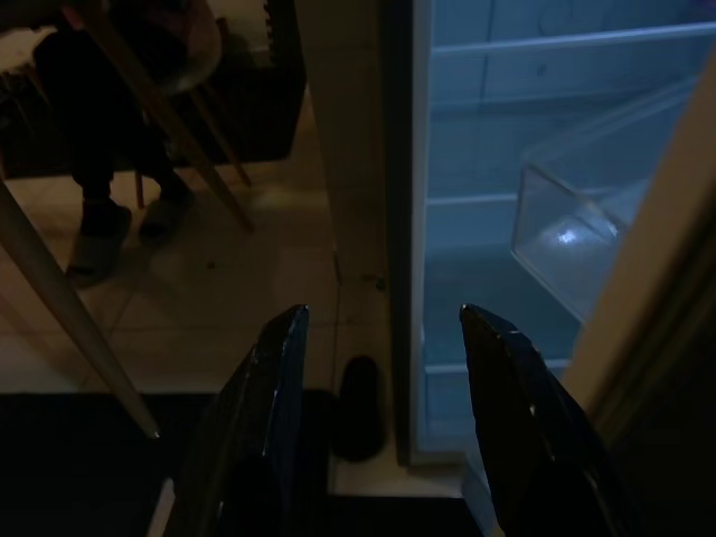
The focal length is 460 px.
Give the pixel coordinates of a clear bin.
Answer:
(594, 223)

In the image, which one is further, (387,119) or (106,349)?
(106,349)

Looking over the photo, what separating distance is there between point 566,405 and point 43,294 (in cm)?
68.6

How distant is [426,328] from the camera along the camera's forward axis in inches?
21.75

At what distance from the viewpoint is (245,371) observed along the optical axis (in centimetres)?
7.8

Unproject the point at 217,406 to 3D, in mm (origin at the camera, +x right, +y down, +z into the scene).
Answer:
(-23, 23, 74)

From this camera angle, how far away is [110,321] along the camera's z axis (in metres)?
0.964

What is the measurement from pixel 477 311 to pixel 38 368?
3.401 feet

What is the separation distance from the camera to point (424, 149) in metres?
0.323

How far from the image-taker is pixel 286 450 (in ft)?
0.259

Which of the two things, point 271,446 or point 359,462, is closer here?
point 271,446

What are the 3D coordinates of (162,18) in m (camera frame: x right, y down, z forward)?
(-0.475, -0.594, 1.081)

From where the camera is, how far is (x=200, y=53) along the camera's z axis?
110.6 centimetres

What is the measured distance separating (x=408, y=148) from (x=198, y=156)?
0.823 m

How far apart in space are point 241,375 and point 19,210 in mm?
616

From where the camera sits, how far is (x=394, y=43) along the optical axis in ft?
0.870

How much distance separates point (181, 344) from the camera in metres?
0.901
